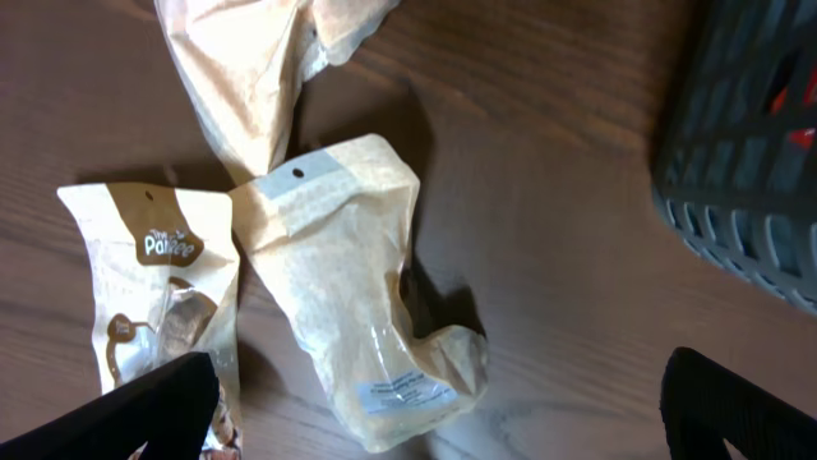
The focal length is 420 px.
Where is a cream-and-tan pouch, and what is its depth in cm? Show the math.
Position in the image: (322, 215)
Edge pixels: (301, 156), (436, 425)
Apparent size = sqrt((436 - 301)^2 + (425 - 156)^2) = 301 px
True size: about 20.5 cm
Distance from the camera = focal length * true size / apparent size = 420 * 20.5 / 301 = 28.6 cm
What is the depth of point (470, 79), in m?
0.290
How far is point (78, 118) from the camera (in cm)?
31.1
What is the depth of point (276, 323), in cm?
32.4
